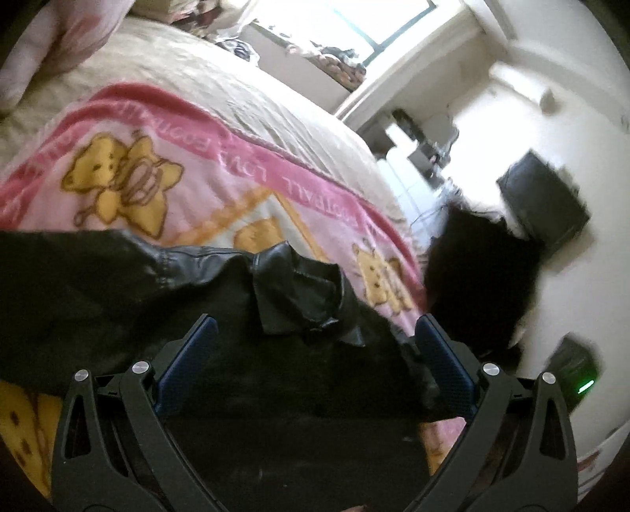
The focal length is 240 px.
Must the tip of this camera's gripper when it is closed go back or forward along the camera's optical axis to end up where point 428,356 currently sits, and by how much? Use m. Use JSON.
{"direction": "back", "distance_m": 0.037}

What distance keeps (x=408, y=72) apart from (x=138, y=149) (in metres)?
2.763

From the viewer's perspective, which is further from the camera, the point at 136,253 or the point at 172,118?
the point at 172,118

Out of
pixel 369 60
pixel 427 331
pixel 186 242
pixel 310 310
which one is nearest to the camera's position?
pixel 427 331

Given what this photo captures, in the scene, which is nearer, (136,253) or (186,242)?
(136,253)

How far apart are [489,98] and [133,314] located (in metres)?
3.156

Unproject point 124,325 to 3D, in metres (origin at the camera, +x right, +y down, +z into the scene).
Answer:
(-0.174, 0.068, 0.164)

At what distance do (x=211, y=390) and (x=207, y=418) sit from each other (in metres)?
0.031

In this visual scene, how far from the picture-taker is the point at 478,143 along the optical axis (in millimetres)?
1805

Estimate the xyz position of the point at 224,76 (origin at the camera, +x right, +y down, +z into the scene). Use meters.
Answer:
(-0.368, -0.715, 0.754)

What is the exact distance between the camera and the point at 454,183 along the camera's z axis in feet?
6.335

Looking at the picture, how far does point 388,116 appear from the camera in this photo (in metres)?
2.430

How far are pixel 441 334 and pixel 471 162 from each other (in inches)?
95.27

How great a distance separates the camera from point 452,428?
0.402m

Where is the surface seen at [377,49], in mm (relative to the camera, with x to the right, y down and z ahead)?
(811, -2607, 2255)

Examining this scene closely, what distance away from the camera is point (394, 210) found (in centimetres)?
101.6

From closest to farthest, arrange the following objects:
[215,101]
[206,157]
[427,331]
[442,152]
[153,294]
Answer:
[427,331], [153,294], [206,157], [215,101], [442,152]

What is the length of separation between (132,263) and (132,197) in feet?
0.412

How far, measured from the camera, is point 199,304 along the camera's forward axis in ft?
0.790

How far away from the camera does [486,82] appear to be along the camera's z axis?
1.788 m

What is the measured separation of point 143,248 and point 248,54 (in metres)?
2.296

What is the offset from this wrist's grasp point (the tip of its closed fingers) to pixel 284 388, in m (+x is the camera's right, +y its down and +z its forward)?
(-0.036, 0.128, 0.123)

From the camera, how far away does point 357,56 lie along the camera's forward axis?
203.8 centimetres

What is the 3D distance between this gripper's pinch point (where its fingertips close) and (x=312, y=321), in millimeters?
218

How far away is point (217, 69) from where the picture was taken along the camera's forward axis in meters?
0.763

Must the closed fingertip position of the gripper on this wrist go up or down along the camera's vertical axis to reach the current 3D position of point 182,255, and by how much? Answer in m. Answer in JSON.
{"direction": "up", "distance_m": 0.030}

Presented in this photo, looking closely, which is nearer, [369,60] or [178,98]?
[178,98]
